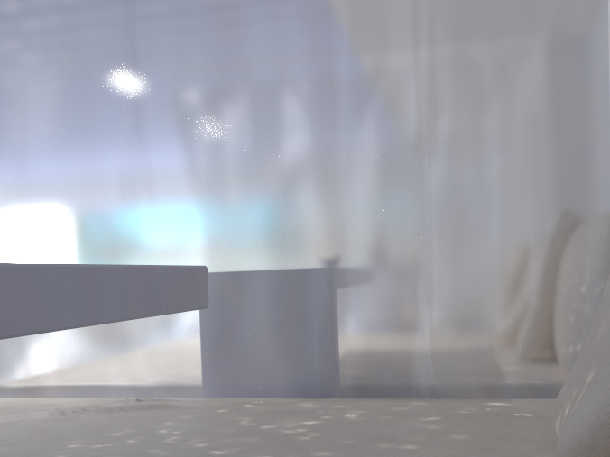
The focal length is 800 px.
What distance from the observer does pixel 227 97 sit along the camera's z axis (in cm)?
237

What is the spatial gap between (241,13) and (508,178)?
91 cm

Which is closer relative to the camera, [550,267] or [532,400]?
[532,400]

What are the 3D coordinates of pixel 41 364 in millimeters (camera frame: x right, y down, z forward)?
(-831, 430, 2461)

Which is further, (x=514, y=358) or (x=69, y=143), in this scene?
(x=69, y=143)

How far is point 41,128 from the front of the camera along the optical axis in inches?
98.4

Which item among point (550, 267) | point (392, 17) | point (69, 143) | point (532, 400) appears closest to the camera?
point (532, 400)

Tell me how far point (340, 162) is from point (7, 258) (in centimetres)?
111

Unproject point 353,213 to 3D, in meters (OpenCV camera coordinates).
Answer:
(0.14, -0.04, 2.29)

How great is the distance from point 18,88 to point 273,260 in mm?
1008

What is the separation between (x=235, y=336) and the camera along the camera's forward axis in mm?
2343

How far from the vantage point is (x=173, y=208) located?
94.8 inches

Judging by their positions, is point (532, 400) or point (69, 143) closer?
point (532, 400)

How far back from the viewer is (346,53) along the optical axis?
231cm

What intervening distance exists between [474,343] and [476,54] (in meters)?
0.79

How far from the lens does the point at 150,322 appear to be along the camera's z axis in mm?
2403

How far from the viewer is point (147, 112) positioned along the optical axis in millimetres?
2438

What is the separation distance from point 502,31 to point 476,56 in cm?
9

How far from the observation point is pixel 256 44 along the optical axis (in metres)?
2.38

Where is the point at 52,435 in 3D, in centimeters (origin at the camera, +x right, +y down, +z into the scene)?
(-55, 45, 169)

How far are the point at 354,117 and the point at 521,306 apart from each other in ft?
2.28

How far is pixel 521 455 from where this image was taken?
1402mm

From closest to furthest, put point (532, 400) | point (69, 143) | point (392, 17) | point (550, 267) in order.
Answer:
point (532, 400), point (550, 267), point (392, 17), point (69, 143)
